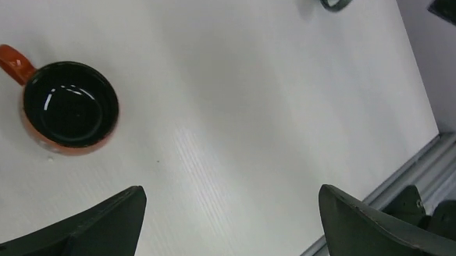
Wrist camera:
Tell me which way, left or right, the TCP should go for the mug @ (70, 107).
left
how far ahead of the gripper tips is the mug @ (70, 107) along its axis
~0.136 m
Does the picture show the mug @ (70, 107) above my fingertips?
yes
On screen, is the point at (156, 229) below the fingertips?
yes
